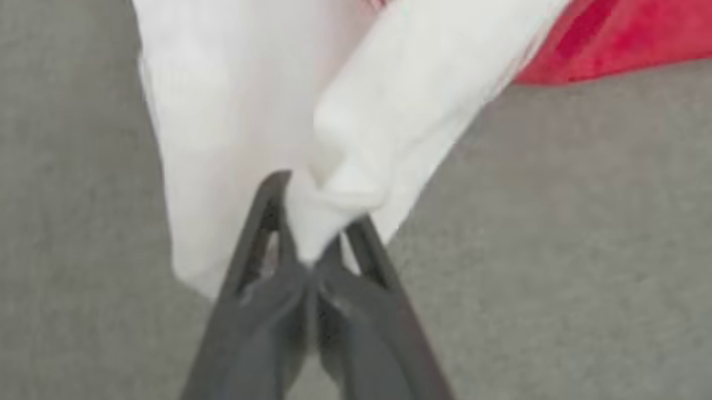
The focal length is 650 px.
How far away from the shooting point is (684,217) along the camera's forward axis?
0.206 m

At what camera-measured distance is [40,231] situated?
0.181 m

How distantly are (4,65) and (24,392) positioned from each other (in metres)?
0.095

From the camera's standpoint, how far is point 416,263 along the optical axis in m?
0.193

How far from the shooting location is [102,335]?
178 millimetres

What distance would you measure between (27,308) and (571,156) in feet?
0.538

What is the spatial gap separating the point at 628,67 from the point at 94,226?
0.560 feet

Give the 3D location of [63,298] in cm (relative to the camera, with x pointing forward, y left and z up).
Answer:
(17.8, 8.0, -2.7)

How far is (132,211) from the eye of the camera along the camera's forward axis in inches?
7.30

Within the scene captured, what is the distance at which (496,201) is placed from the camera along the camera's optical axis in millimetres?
200

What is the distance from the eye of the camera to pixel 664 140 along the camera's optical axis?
0.211 metres

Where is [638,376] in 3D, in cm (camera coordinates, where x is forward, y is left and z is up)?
(19.7, -7.9, -4.9)

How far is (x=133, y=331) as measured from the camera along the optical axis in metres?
0.179

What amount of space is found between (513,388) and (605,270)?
0.143 ft

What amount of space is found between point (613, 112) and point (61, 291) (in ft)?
0.570

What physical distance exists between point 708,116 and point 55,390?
0.211m

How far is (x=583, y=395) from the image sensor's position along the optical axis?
194mm

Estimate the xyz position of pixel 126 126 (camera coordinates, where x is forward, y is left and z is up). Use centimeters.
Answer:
(19.0, 6.9, 2.2)
